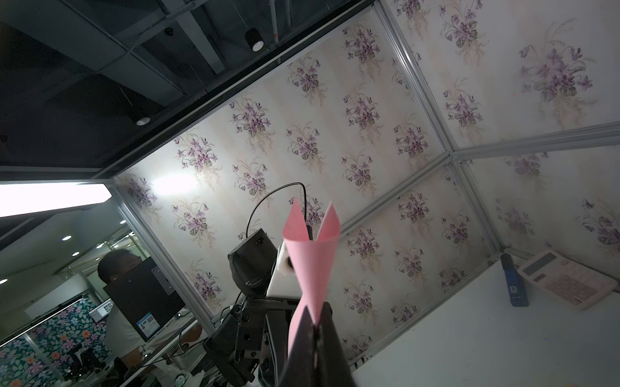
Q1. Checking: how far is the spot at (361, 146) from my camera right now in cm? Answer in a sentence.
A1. Relative to the camera, the spot at (361, 146) sits at a depth of 78.6 cm.

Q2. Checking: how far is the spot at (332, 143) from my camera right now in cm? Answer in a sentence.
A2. Relative to the camera, the spot at (332, 143) sits at a depth of 77.3 cm.

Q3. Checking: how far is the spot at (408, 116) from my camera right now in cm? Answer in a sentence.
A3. Relative to the camera, the spot at (408, 116) sits at a depth of 79.3 cm.

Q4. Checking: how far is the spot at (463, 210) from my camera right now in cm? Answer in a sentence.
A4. Relative to the camera, the spot at (463, 210) sits at a depth of 84.1 cm.

